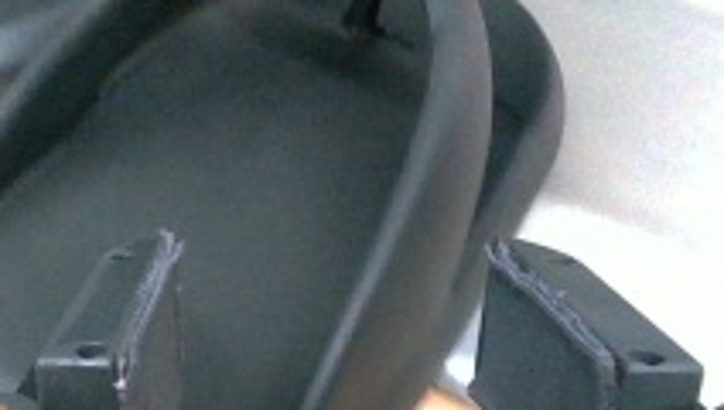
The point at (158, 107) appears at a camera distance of 0.195 m.
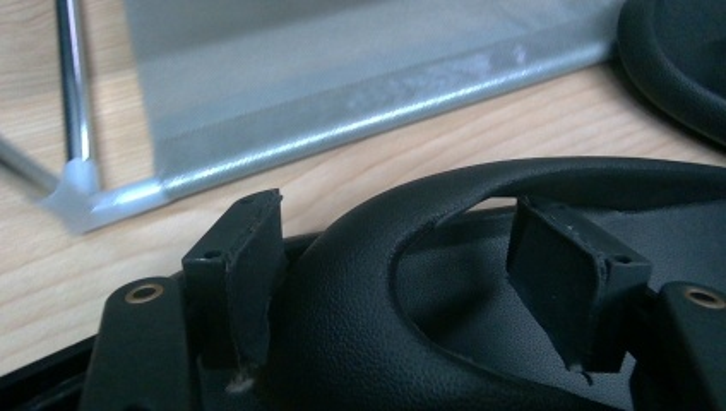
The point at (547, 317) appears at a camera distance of 0.085 m.
